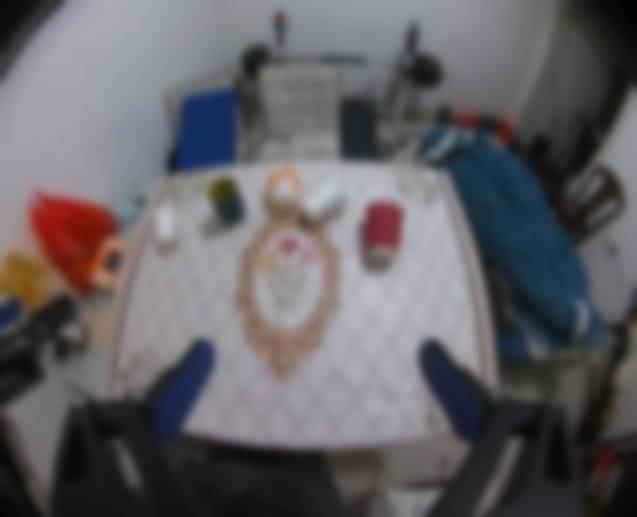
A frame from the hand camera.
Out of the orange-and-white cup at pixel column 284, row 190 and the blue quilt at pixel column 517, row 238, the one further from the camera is the blue quilt.
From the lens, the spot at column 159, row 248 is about 21.1 inches away.
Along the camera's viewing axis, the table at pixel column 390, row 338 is 17.4 inches out.
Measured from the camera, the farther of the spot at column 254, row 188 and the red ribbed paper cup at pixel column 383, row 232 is the spot at column 254, row 188.
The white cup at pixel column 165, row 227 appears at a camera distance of 19.4 inches.
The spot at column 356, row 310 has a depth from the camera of 18.4 inches.
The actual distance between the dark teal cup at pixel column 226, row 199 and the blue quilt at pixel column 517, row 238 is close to 49.9 inches.
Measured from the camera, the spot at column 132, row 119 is 26.7 inches away.
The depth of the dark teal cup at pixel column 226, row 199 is 18.4 inches.
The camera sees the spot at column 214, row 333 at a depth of 17.6 inches.
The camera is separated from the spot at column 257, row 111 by 74.8 inches.
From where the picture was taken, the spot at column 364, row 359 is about 16.8 inches away.
